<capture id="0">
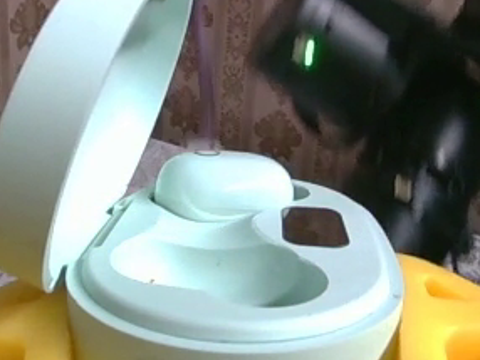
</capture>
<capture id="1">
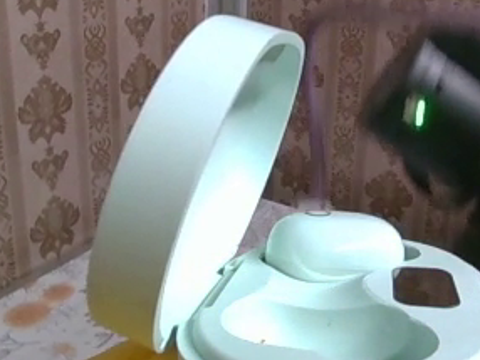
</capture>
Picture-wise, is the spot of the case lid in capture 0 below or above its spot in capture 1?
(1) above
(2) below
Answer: (1) above
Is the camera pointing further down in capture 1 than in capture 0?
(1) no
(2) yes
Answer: (1) no
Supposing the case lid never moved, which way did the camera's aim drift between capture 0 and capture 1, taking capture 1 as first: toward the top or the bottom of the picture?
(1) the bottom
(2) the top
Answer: (1) the bottom
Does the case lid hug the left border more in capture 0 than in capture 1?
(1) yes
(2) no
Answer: (1) yes
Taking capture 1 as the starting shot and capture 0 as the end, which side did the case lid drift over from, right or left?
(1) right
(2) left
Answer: (1) right
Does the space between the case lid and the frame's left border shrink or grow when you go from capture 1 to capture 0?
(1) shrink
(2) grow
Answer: (1) shrink
